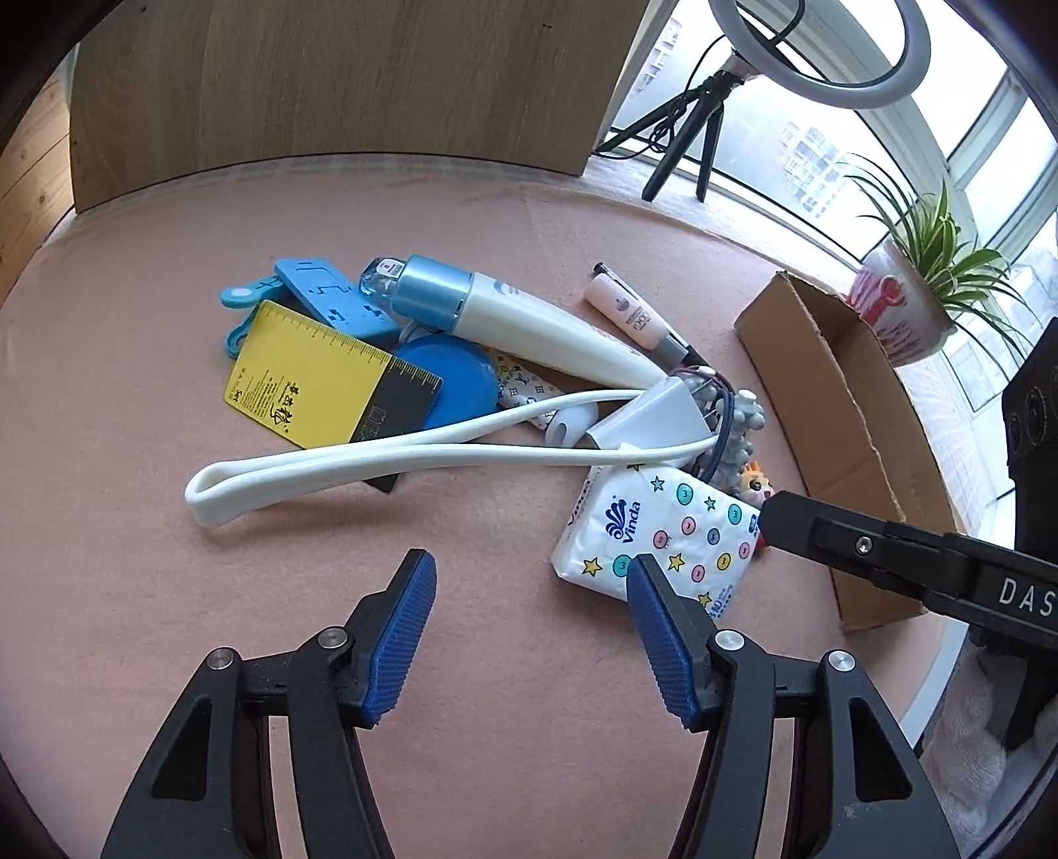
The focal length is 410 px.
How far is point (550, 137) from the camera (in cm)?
30.3
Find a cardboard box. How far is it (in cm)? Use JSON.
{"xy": [850, 421], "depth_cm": 19.3}
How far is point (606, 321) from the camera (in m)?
0.237
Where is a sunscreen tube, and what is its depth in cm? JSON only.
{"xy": [471, 305], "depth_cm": 15.4}
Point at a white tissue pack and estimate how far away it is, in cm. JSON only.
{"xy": [695, 529], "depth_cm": 14.1}
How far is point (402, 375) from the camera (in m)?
0.153
